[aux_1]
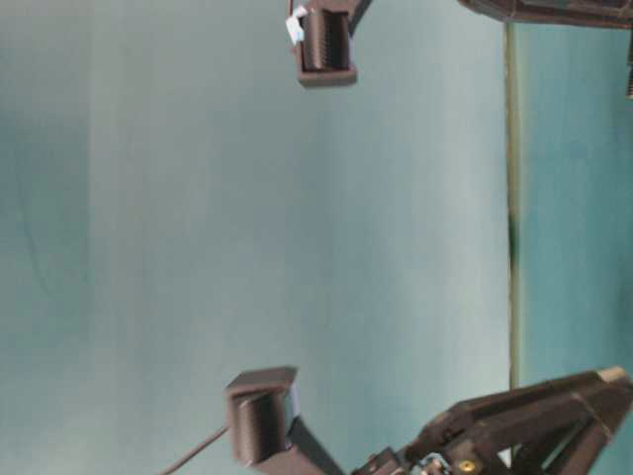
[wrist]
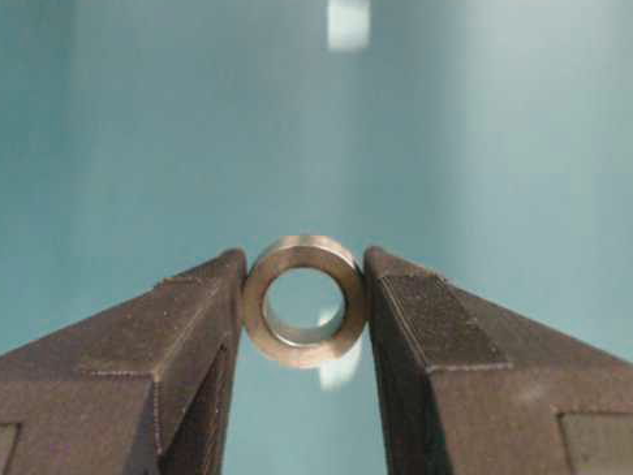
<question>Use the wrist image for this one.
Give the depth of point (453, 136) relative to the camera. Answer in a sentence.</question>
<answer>Point (453, 136) sits 24.6cm from the camera.</answer>
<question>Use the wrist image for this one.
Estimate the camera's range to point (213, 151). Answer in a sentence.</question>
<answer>The depth of point (213, 151) is 24.4cm.</answer>
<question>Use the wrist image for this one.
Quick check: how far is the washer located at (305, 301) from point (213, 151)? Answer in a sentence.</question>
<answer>The washer located at (305, 301) and point (213, 151) are 5.2cm apart.</answer>
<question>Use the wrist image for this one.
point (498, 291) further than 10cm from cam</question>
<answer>Yes</answer>
